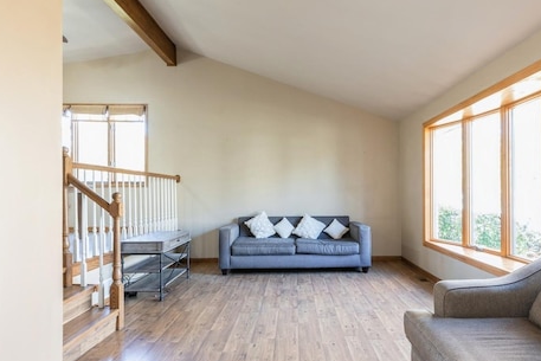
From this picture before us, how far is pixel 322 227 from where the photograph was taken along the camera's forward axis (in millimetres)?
5127

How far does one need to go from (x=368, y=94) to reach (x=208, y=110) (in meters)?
2.68

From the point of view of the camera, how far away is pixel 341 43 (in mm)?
3363

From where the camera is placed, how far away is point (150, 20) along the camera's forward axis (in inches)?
181

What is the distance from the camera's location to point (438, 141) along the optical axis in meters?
4.30

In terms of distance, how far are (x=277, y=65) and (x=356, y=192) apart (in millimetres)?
2431

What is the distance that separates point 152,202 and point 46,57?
345 cm

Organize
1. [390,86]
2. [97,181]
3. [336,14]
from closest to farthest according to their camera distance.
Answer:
[336,14], [390,86], [97,181]

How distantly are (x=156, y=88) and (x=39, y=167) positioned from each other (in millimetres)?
4482

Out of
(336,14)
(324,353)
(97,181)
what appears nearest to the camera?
(324,353)

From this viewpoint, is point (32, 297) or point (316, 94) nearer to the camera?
point (32, 297)

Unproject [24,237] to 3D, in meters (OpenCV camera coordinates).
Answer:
(-1.06, 0.25, 1.48)

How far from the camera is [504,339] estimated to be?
1.38m

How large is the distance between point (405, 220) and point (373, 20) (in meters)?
3.39

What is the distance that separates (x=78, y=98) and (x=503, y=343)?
6489 millimetres

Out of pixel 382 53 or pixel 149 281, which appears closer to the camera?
pixel 382 53

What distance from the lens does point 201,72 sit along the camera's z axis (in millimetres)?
5690

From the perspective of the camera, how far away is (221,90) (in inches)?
223

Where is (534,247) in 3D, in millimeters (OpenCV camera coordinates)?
(2340, 596, 2622)

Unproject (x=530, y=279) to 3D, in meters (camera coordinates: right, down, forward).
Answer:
(1.50, 0.57, 1.69)

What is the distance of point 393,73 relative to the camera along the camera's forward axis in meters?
3.65

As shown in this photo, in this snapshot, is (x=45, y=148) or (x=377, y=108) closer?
(x=45, y=148)

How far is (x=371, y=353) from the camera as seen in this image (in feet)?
7.29
